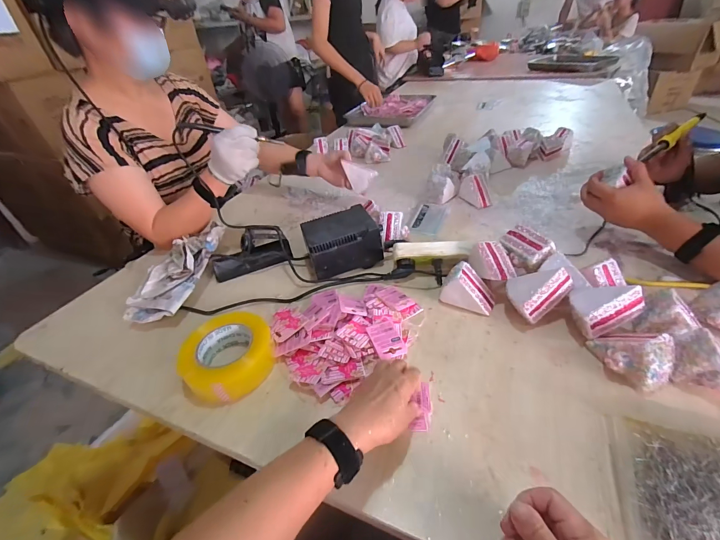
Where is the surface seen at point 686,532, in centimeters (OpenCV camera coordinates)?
(30.6, 24.5, 30.1)

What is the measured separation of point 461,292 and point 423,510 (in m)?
0.313

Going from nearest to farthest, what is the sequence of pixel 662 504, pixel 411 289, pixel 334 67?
pixel 662 504, pixel 411 289, pixel 334 67

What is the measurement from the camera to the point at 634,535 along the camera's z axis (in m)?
0.311

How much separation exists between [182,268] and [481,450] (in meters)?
0.632

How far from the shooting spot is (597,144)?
1.245 metres

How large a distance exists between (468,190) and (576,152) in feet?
1.989

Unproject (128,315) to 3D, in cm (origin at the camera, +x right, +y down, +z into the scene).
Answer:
(-41.7, 8.2, 60.7)

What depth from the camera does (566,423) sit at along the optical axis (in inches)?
16.01

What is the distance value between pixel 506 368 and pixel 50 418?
1.506 metres

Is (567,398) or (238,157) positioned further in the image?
(238,157)

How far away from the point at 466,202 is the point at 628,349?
1.760 feet

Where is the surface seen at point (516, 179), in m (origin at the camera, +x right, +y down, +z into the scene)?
(0.476, -0.274, 0.999)

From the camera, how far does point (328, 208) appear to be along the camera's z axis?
93.0 cm

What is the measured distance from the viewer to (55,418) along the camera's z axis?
1.172 metres

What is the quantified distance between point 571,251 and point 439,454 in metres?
0.512

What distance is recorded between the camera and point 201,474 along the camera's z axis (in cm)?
94.1

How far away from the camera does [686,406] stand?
0.415 m

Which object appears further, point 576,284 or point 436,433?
point 576,284

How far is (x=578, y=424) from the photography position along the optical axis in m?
0.404

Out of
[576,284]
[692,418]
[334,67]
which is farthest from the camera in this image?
[334,67]

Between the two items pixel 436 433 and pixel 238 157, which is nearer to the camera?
pixel 436 433

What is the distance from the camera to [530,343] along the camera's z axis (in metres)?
0.498
